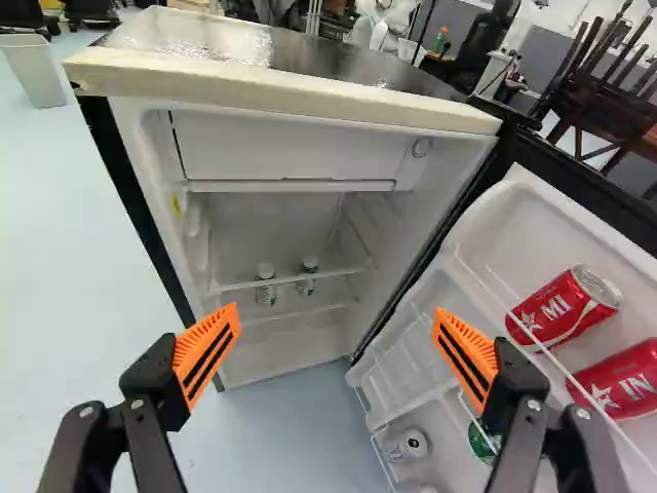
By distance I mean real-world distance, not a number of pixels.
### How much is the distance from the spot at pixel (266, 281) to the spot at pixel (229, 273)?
About 0.097 m.

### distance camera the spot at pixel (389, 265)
About 0.583 m.

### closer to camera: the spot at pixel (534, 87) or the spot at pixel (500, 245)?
The spot at pixel (500, 245).

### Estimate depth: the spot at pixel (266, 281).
About 0.548 m.

